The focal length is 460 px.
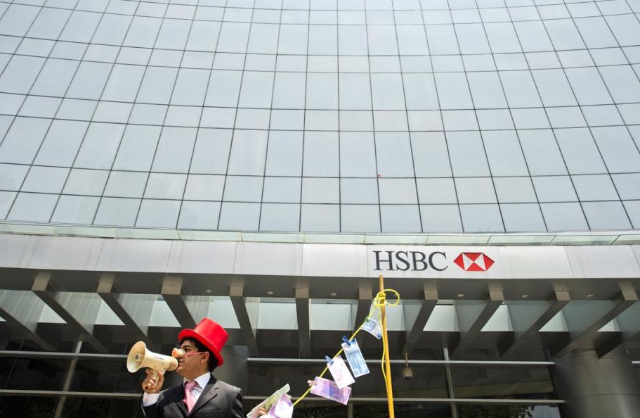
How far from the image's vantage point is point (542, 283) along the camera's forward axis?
1045 cm

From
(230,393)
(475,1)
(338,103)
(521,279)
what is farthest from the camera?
(475,1)

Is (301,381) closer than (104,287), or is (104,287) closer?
(104,287)

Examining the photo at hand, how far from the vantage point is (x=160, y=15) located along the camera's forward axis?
1914 cm

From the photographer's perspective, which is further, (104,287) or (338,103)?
(338,103)

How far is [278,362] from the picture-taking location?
46.5 ft

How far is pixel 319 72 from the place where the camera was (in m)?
17.5

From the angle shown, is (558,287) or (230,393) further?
(558,287)

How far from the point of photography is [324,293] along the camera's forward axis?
11023mm

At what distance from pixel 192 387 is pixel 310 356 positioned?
34.2 ft

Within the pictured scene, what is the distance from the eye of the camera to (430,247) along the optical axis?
10880 millimetres

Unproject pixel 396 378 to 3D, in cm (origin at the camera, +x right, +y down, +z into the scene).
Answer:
(234, 519, 1394)

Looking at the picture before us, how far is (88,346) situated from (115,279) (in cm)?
521

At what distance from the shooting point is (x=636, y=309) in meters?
11.8

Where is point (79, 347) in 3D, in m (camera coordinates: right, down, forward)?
(-7.56, 4.33, 14.33)

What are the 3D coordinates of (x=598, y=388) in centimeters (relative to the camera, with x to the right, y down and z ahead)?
(762, 491, 1245)

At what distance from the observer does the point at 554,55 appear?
17.9 metres

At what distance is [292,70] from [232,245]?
30.3 feet

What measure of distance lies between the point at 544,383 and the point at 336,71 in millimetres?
12865

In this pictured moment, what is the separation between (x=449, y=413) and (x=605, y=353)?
4610mm

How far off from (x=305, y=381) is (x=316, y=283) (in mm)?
4805

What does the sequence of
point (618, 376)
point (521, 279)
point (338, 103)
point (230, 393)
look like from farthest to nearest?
1. point (338, 103)
2. point (618, 376)
3. point (521, 279)
4. point (230, 393)

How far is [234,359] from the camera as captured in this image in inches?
533
